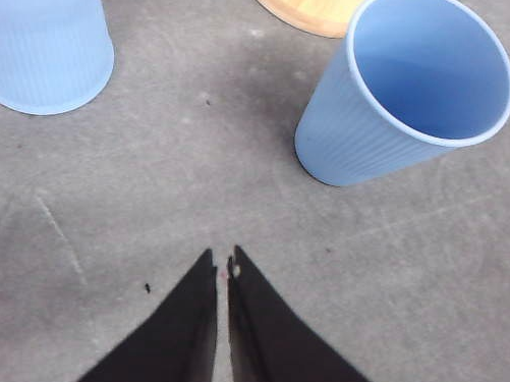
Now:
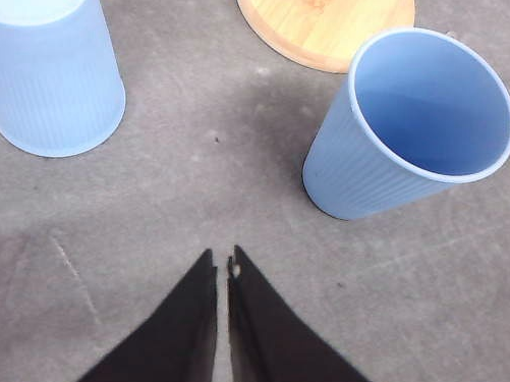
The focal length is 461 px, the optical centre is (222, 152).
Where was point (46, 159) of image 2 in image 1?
[30, 116]
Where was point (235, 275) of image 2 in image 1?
on the gripper
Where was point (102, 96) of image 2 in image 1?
[89, 51]
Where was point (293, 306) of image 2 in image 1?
[281, 270]
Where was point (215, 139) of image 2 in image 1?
[206, 101]
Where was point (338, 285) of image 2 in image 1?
[326, 251]
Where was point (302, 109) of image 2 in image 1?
[296, 74]
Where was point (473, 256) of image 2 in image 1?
[462, 224]
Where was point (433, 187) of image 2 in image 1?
[427, 152]
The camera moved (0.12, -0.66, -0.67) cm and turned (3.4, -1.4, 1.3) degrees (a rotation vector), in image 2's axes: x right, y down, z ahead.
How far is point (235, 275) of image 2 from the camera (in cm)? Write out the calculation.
Same point in image 1: it moves with the camera, so can't triangulate
Estimated depth ~ 10.8 cm
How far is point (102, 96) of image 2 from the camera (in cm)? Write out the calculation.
Same point in image 1: (89, 51)
Lens distortion: small
Corrected for the turn = (89, 51) rotated by (-3.4, 1.4, -1.3) degrees = (101, 83)
Parallax in y = 83 - 96 = -13 px
Pixels from centre = 83 - 152 = -69 px
Depth = (focal length * move down - pixels from centre * move ahead) / parallax = (461 * (-0.66) - (-69) * (-0.67)) / (-13) = (-304.26 - 46.23) / (-13) = -350.49 / (-13) = 27.0 cm
